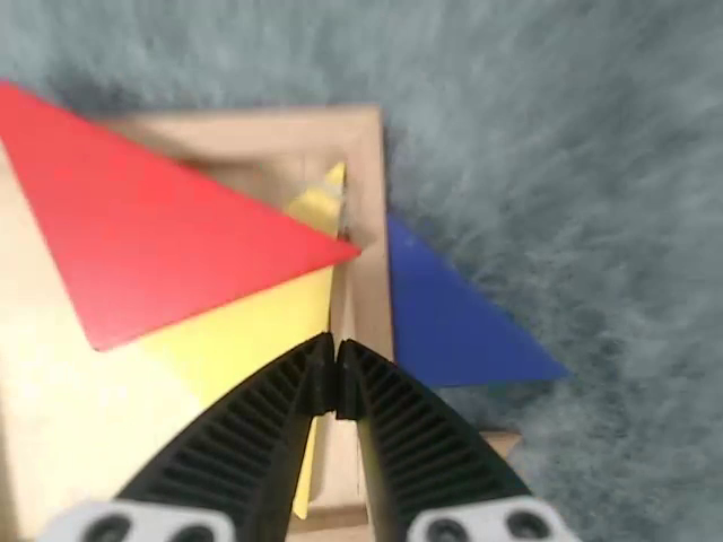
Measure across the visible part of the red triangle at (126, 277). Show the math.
Actual span ~ 4.7 cm
Opposite edges: (94, 347), (179, 166)
Span in the image = sqrt((179 - 94)**2 + (347 - 166)**2) = 200 px
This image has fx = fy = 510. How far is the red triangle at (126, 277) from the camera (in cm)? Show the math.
Depth = focal length * actual span / span in the image = 510 * 4.7 / 200 = 12.0 cm
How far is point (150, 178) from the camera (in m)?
0.117
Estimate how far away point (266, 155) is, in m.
0.130
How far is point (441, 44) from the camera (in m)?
0.136
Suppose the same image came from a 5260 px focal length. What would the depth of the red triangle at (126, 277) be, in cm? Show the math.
Depth = focal length * actual span / span in the image = 5260 * 4.7 / 200 = 123.6 cm
